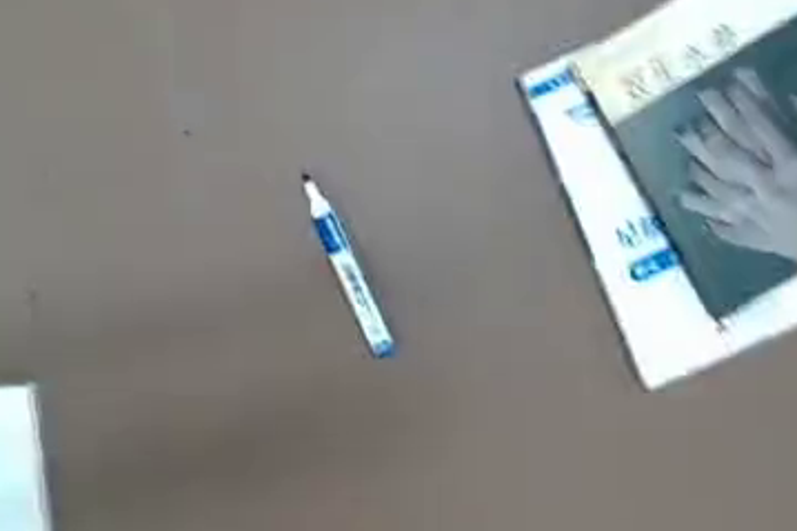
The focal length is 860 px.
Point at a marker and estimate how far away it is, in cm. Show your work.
Location: (325, 223)
Opposite edges: (304, 173), (385, 353)
Size in pixels = sqrt((385 - 304)^2 + (353 - 173)^2) = 197 px
Physical size ≈ 13.7 cm
Depth = focal length * physical size / size in pixels = 860 * 13.7 / 197 = 59.8 cm
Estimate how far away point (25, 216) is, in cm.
59.0
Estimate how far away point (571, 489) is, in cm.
63.0
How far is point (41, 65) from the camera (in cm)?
57.9
